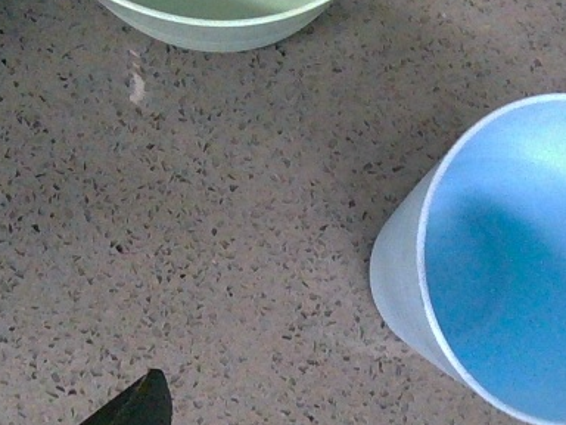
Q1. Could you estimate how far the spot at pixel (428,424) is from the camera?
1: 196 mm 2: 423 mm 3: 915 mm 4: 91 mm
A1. 1

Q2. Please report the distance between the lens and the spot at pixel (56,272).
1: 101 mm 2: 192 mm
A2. 2

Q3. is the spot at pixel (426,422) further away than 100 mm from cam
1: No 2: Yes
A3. 2

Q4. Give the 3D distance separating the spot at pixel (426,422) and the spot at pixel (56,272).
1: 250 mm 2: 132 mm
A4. 2

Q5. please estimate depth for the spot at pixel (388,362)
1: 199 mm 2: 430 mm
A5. 1

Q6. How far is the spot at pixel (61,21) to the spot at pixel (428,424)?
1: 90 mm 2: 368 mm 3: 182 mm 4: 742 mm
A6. 3

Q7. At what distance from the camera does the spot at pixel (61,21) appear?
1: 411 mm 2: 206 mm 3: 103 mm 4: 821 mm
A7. 2

